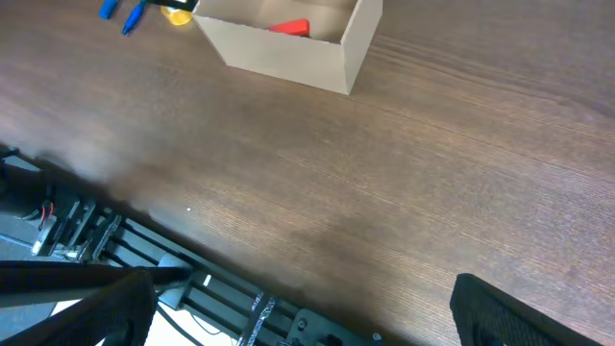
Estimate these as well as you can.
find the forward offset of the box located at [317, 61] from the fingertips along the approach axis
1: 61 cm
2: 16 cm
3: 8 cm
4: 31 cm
4
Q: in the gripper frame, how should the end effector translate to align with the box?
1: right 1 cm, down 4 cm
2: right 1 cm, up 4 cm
2
